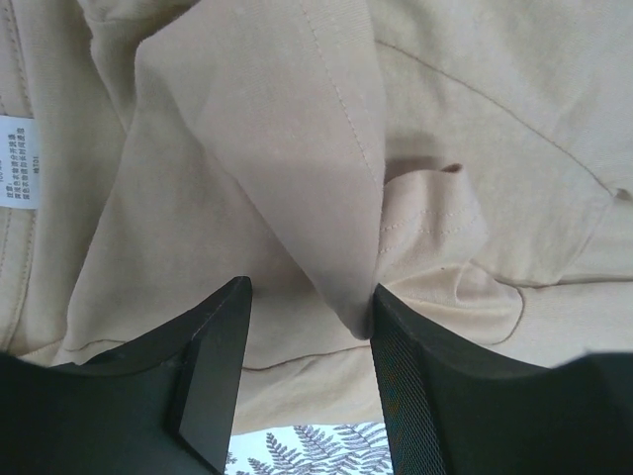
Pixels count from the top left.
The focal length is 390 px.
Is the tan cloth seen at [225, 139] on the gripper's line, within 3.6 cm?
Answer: No.
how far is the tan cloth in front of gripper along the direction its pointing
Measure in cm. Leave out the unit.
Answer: 2.2
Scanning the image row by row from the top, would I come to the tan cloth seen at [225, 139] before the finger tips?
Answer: Yes.
